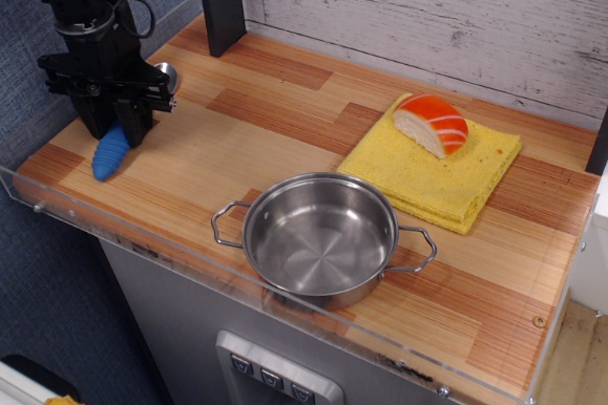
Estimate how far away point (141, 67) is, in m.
0.46
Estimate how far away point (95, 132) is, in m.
0.50
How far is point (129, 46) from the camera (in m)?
0.47
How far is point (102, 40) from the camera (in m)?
0.43
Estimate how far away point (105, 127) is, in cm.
50.4
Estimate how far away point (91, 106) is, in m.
0.48
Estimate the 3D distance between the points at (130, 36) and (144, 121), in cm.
6.9
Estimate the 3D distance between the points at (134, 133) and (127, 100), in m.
0.03
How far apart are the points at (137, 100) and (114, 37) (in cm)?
4.7
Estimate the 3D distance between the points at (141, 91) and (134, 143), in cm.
4.6
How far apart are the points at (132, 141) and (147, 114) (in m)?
0.02
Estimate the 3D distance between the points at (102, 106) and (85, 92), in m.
0.03
